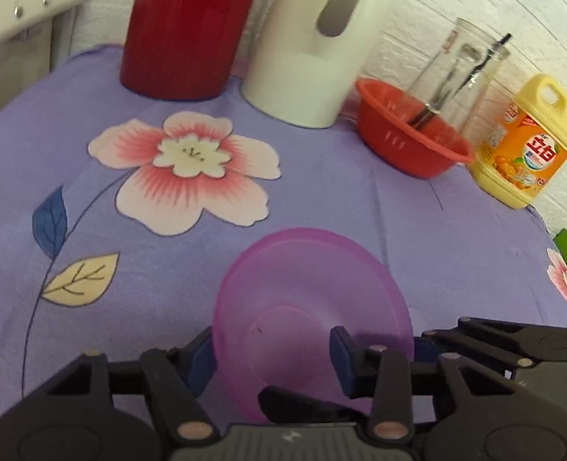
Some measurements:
Which is nearer to the camera, would you say: the white jug near [320, 44] or the translucent purple bowl near [311, 308]?
(A) the white jug
(B) the translucent purple bowl
-> (B)
Checking: how far is the red jug near [190, 23] from my camera right now?
(A) 52.3 cm
(B) 98.2 cm
(C) 27.8 cm
(D) 184.5 cm
-> (C)
The red basket near [413, 143] nearer to the lens than the yellow detergent bottle near [525, 151]?
(A) Yes
(B) No
-> (A)
Find the real distance, not the image one, between the red jug near [190, 23] and pixel [488, 316].
(A) 59.2 cm
(B) 40.6 cm
(C) 27.9 cm
-> (B)
Pixel [110, 263] is how far from the camera?
(A) 26.2 cm
(B) 17.3 cm
-> (B)
Which is further off, pixel [488, 316] or pixel [448, 208]?
(A) pixel [488, 316]
(B) pixel [448, 208]
-> (B)
